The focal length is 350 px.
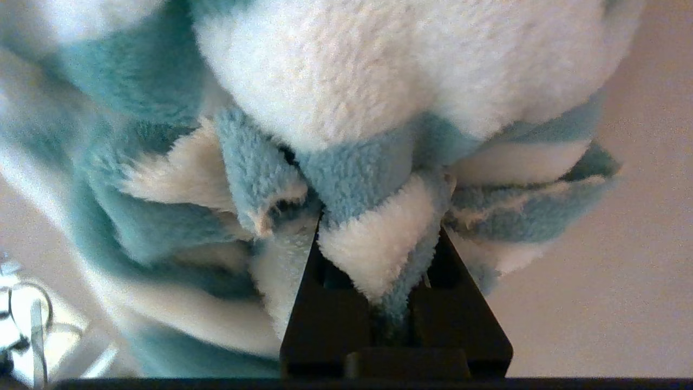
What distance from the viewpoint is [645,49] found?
13.7 cm

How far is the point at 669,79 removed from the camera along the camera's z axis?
5.37 inches

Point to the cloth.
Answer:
(379, 254)

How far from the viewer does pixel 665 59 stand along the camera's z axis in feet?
0.45

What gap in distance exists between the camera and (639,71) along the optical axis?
138 mm

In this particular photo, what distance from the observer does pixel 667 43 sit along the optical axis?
0.14 m

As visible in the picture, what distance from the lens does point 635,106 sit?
139 millimetres

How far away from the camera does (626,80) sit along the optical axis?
139 millimetres

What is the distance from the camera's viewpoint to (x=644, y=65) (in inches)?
5.41
